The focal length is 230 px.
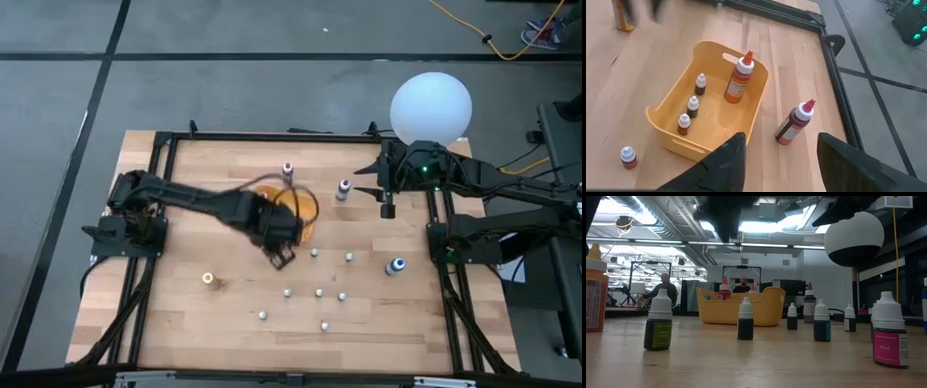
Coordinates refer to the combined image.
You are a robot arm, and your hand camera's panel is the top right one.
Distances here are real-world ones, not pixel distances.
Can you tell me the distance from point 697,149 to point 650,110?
0.081 metres

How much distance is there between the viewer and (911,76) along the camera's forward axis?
2.543 m

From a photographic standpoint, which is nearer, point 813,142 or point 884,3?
point 813,142

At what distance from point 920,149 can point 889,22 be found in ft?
7.462

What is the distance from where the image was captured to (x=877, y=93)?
211.7 cm

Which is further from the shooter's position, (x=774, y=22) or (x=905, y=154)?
(x=905, y=154)

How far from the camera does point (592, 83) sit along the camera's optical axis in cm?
38.2

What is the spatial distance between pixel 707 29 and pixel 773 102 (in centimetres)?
24.9

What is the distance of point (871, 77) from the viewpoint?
2.274 meters

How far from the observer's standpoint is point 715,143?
0.382 m

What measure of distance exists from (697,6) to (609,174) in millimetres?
462

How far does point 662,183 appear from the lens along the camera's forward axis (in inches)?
12.65

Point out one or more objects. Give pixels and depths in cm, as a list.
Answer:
- dark red squeeze bottle (792, 122): 38.2 cm
- red nozzle (748, 58): 38.2 cm
- tray (664, 133): 29.9 cm

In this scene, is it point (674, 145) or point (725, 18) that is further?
point (725, 18)

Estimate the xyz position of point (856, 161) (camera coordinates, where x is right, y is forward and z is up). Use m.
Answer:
(0.032, 0.073, -0.021)

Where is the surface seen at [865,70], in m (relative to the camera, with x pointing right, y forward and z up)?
(1.102, 2.331, 0.258)

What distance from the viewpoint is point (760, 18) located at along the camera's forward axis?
2.227 ft

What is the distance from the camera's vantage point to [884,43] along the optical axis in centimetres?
287.8
